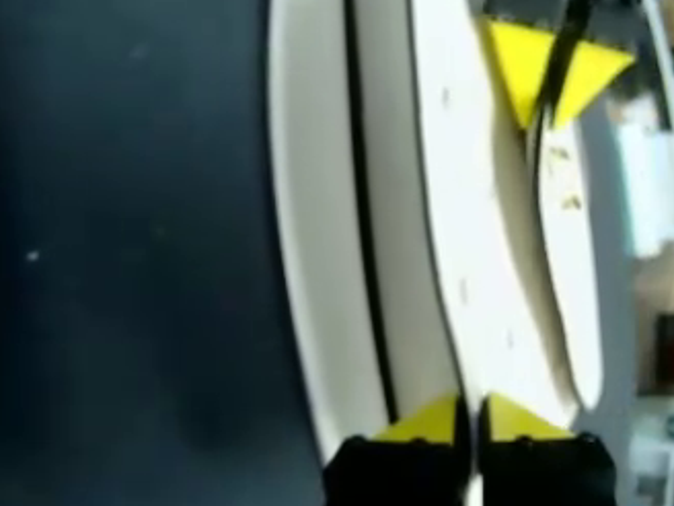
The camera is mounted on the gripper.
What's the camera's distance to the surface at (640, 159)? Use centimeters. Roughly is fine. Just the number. 133
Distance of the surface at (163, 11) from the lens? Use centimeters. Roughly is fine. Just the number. 10
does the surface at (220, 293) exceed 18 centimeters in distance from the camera No
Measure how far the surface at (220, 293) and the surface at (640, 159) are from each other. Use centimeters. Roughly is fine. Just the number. 172
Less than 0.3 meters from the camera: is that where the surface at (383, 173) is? Yes
